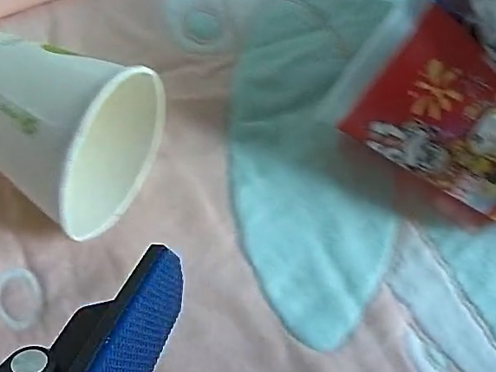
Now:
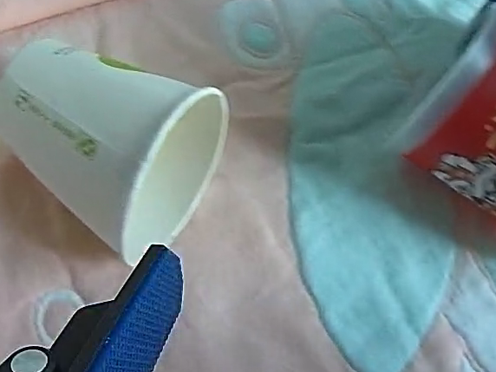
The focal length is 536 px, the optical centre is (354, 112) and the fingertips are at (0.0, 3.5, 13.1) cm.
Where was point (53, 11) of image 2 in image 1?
[8, 10]
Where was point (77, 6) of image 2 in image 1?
[30, 5]
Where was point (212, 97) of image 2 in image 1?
[144, 76]
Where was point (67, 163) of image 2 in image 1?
[14, 144]
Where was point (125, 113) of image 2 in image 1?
[63, 94]
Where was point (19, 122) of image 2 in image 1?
out of view
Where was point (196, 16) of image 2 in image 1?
[142, 8]
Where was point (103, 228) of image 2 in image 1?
[49, 205]
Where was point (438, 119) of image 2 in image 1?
[363, 87]
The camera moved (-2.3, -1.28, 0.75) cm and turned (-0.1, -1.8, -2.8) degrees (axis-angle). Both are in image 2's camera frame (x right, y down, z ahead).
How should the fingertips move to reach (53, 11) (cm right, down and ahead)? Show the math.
Same point in image 1: (8, 10)
Lens distortion: too large to triangulate
Estimated depth ~ 25.4 cm
Right of the camera ~ -16.3 cm
Down from the camera ~ -5.5 cm
Offset = (right, down, depth) - fingertips = (-16.3, -5.5, 25.4) - (0.0, 3.5, 13.1) = (-16.3, -9.0, 12.3) cm
Would closing now pinch that exact spot? no
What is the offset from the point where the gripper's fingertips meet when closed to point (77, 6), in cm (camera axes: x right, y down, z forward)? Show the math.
Same point in image 1: (30, 5)
Lens distortion: too large to triangulate
Estimated depth ~ 26.1 cm
Right of the camera ~ -15.1 cm
Down from the camera ~ -5.8 cm
Offset = (right, down, depth) - fingertips = (-15.1, -5.8, 26.1) - (0.0, 3.5, 13.1) = (-15.1, -9.3, 13.0) cm
Would closing now pinch that exact spot? no
